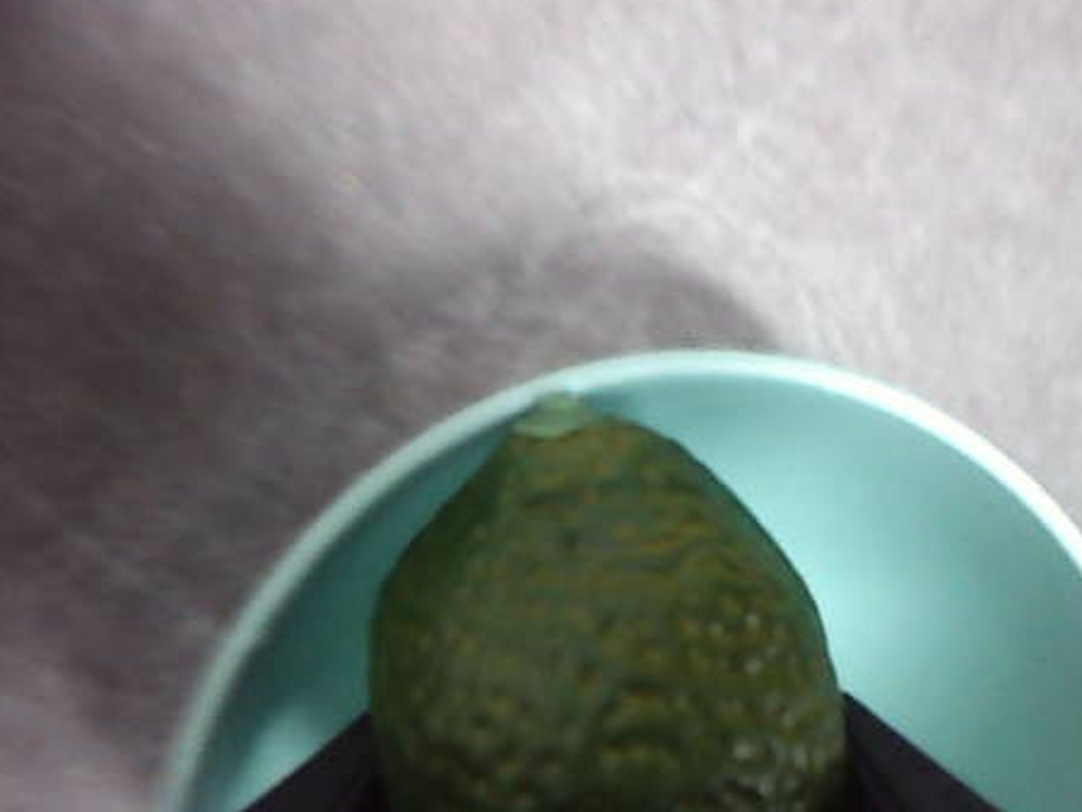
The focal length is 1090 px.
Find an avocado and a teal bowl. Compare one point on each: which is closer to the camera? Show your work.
Avocado: at (610, 707), depth ~ 9.9 cm
Teal bowl: at (979, 622), depth ~ 15.4 cm
Depths: 9.9 < 15.4
Closer to the camera: avocado
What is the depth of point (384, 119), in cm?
17.1
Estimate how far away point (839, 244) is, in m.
0.19
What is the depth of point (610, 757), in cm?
9.8
